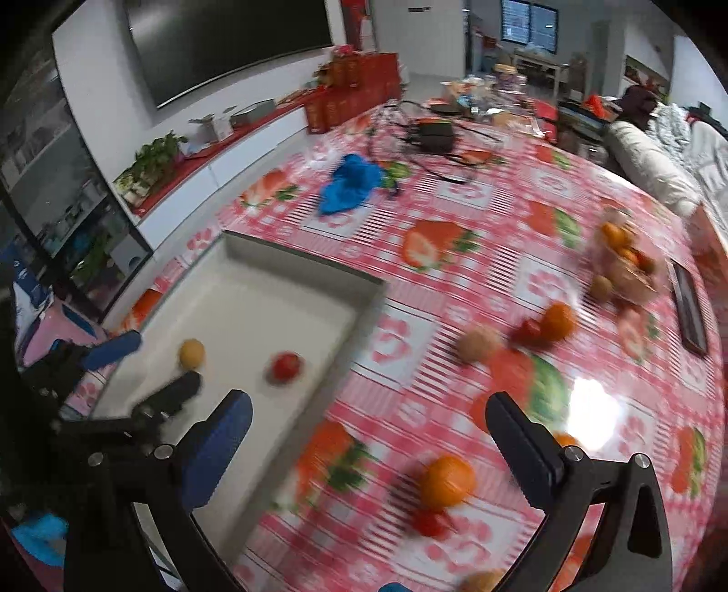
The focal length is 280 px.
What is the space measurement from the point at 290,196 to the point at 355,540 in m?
0.399

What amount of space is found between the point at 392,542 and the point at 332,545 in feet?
0.133

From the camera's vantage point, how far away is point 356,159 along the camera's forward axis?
1.189ft

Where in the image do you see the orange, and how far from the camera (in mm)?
(447, 482), 136 mm

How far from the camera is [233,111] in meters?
1.458

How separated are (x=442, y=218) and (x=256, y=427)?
28.6cm

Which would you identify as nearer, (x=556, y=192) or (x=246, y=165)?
(x=556, y=192)

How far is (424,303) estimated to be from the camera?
0.798 feet

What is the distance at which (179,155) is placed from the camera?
47.47 inches

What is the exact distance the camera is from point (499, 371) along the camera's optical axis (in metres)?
0.200

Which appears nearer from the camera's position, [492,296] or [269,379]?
[269,379]

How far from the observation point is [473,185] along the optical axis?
342 millimetres

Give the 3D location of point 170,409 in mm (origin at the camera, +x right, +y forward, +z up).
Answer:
(-107, 119, -53)

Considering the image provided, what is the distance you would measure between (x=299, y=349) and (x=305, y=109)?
2221 millimetres

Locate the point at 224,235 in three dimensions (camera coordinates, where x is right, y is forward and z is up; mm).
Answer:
(-163, 284, 87)

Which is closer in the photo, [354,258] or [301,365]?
[301,365]

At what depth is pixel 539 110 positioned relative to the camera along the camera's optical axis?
0.942 metres

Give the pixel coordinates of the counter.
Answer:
(501, 218)

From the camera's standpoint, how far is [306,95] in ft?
5.807
